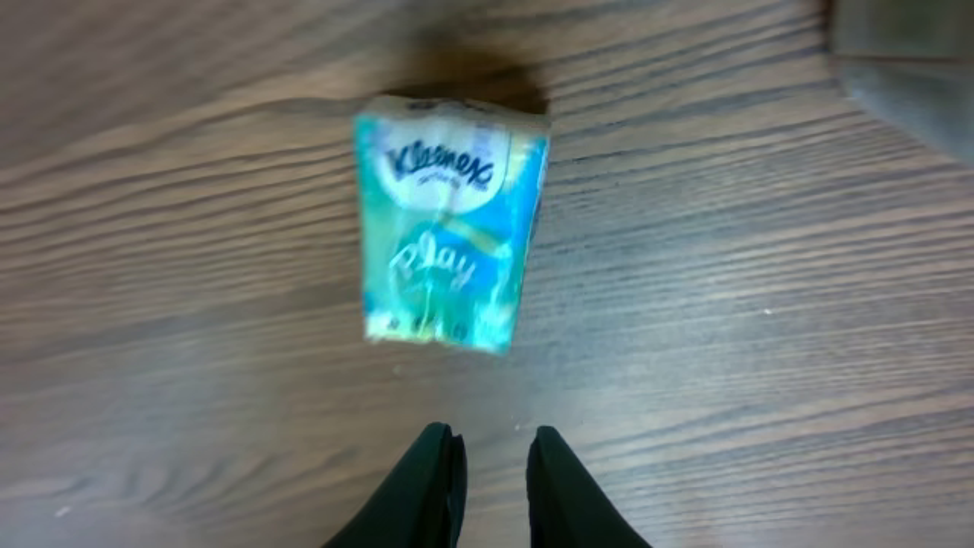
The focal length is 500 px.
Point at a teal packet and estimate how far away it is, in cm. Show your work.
Location: (451, 154)
Edges: (361, 214), (530, 231)
Size in the image = sqrt((530 - 361)^2 + (231 - 214)^2) = 170 px
Physical size ≈ 4.8 cm
Depth = focal length * physical size / size in the image = 500 * 4.8 / 170 = 14.1 cm
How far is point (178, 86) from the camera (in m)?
0.154
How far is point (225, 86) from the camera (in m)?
0.152
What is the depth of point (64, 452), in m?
0.277
